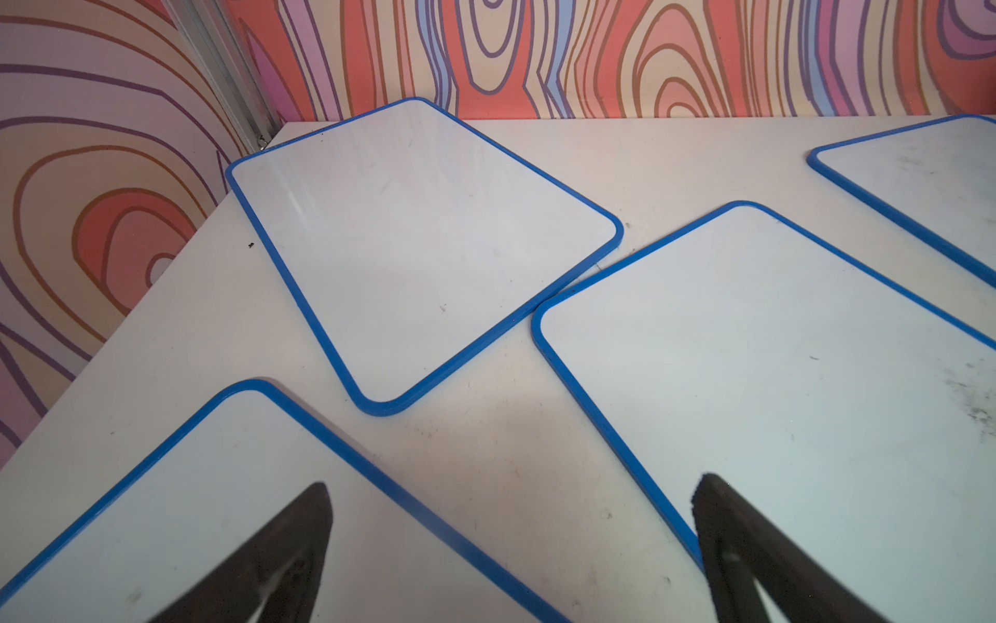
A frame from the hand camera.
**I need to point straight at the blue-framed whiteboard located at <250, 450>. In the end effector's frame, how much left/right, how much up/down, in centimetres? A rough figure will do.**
12 left / 5 down

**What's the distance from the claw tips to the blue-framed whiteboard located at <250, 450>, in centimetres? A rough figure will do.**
14

